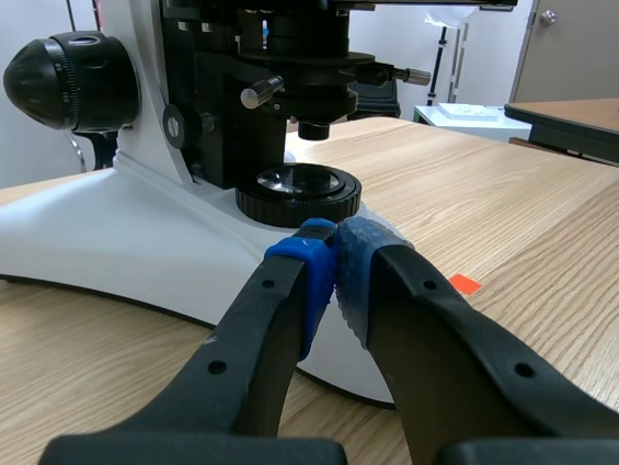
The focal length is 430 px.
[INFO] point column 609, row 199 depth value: 46.7 cm
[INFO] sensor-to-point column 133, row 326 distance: 24.3 cm
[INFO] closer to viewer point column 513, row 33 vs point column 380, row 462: point column 380, row 462
